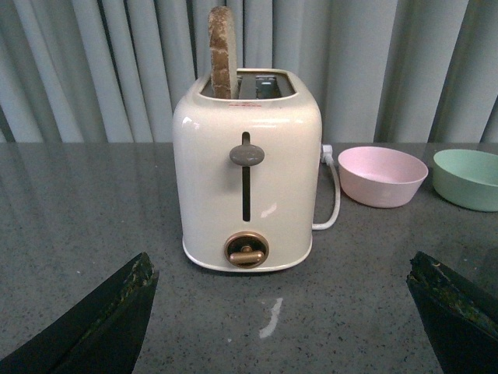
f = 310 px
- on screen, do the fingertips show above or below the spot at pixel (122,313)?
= Above.
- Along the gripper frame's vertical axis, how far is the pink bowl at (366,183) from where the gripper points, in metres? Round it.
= down by 0.12
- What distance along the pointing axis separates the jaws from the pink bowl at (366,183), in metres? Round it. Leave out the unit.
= 0.27
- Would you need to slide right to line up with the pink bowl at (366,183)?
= Yes.
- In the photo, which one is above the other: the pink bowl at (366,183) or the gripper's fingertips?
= The pink bowl at (366,183).
